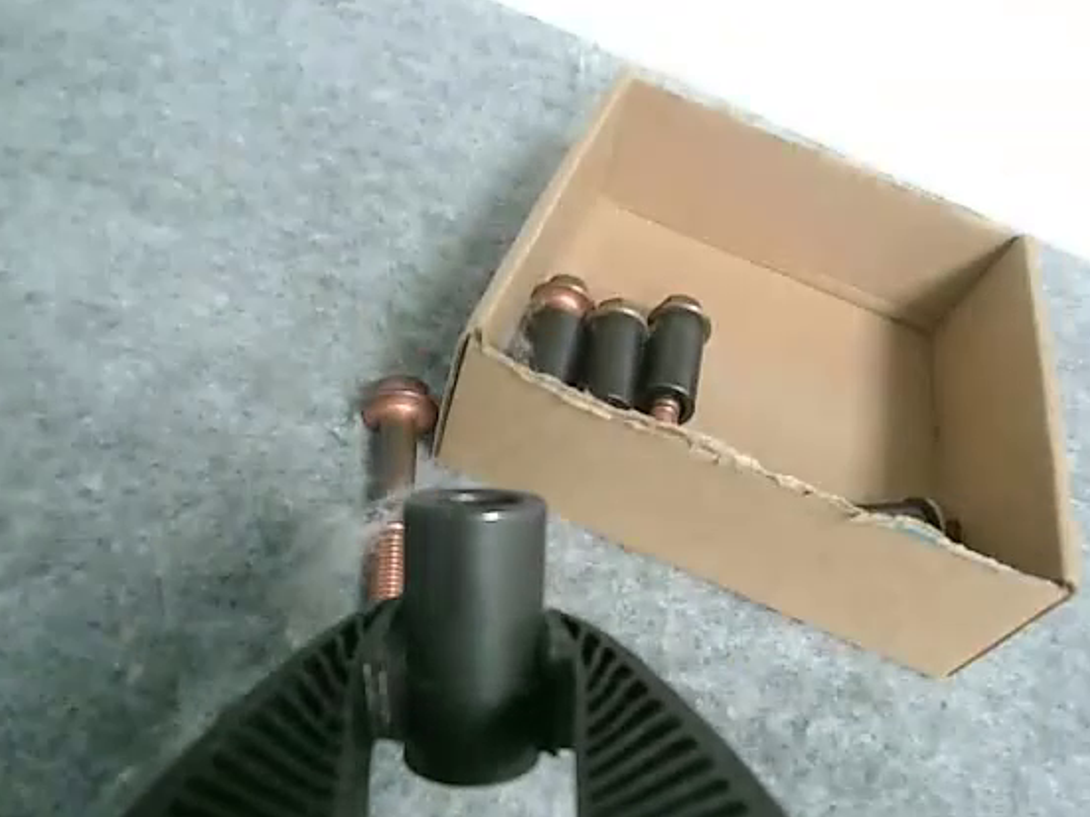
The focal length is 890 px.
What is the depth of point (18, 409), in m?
0.223
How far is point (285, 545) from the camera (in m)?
0.217
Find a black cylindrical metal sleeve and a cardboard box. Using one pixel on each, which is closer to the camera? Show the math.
Black cylindrical metal sleeve: at (472, 624), depth: about 10.6 cm
Cardboard box: at (877, 358), depth: about 32.8 cm
Depths: 10.6 < 32.8
Closer: black cylindrical metal sleeve
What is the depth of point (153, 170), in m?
0.293
